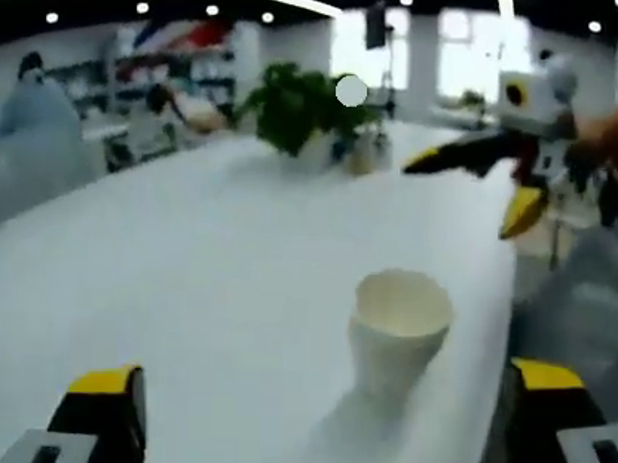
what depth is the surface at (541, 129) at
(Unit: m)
approx. 0.226 meters
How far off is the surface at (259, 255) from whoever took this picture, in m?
approx. 0.484 meters
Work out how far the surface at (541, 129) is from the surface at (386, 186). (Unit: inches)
approx. 21.5 inches
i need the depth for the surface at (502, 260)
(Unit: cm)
approx. 45.1 centimeters
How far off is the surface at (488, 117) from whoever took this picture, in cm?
approx. 269.4 centimeters
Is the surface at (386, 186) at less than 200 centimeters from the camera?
yes
